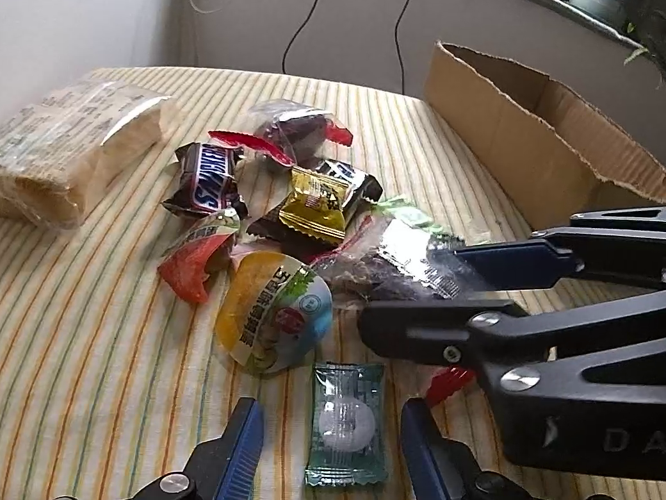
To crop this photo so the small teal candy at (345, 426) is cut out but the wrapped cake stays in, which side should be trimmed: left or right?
Right.
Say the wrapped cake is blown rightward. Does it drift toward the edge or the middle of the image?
The middle.
